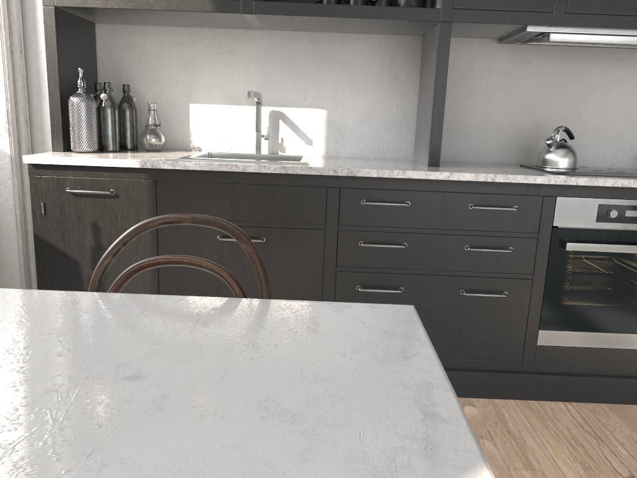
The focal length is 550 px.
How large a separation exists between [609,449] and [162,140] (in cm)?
225

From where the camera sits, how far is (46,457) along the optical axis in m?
0.56

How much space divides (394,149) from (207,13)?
3.51ft

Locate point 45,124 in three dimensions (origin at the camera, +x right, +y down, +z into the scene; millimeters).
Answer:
(-1348, -588, 2727)

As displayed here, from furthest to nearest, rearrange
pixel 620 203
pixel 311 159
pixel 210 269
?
pixel 311 159, pixel 620 203, pixel 210 269

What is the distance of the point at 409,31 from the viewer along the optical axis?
2484 millimetres

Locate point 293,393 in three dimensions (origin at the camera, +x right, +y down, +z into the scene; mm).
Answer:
(-32, 194, 716)

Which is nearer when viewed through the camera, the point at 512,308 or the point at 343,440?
the point at 343,440

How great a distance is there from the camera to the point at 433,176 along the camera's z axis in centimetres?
212

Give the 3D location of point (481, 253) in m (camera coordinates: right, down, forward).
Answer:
(0.66, 0.04, 2.22)

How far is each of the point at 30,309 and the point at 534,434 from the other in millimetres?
1825

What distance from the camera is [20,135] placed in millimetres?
2677

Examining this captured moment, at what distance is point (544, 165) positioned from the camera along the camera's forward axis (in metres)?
2.47

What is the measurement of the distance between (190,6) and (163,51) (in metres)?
0.49

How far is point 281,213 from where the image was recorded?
2191 millimetres

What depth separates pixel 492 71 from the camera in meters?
2.64

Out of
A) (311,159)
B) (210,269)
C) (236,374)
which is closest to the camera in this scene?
(236,374)

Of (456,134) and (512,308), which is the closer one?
(512,308)

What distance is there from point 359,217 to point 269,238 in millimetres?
368

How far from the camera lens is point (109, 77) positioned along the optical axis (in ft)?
8.77

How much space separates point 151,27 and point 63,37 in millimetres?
451

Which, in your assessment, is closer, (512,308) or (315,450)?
(315,450)

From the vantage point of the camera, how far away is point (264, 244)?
2219 millimetres
